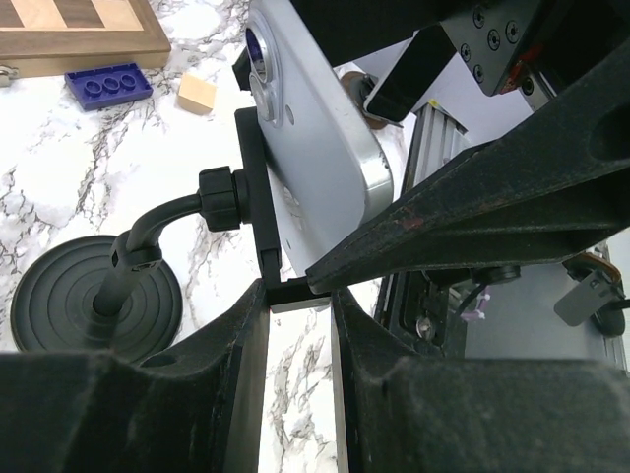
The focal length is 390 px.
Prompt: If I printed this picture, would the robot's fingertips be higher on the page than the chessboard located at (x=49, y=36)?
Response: no

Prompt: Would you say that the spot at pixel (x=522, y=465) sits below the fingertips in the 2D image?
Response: yes

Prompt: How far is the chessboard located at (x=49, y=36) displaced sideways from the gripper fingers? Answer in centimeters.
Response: 21.2 centimeters to the left

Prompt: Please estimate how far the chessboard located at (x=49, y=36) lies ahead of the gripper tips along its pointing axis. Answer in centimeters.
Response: 24.6 centimeters

